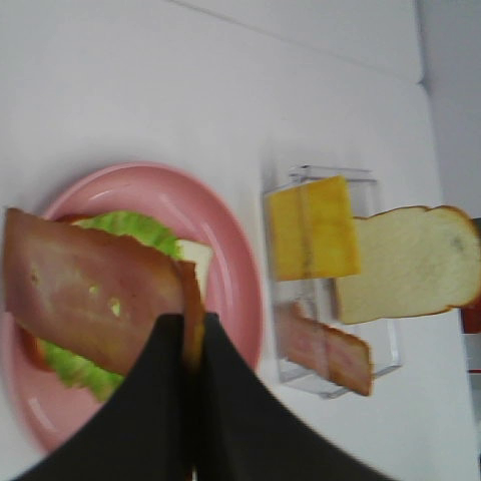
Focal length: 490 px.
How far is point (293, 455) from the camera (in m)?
0.064
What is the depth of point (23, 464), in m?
0.291
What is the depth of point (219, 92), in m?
0.445
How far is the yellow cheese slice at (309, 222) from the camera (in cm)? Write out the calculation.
Actual span ≈ 7.9 cm
Opposite edges: (304, 185), (318, 277)
Span in the image = sqrt((318 - 304)^2 + (277 - 185)^2) = 93 px
Distance = focal length * actual span / span in the image = 490 * 7.9 / 93 = 41.6 cm
